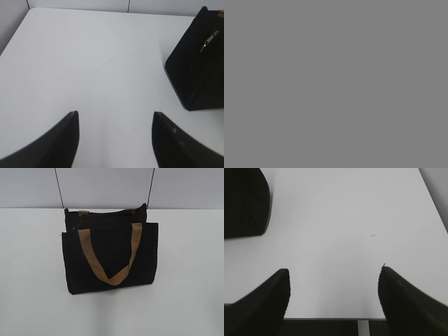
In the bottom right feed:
Estimate the camera's range to the bag at (x=245, y=201). Report lengths in millimeters.
=> 325
Give the depth of the spot at (x=378, y=208) relative to the camera. Report lengths in millimeters.
=> 435
Please tell me the depth of the spot at (x=400, y=310) as seen from the camera. Report lengths in millimeters.
=> 89
Which lies at the greater depth: the spot at (x=305, y=210) or the spot at (x=300, y=252)?
=> spot at (x=305, y=210)
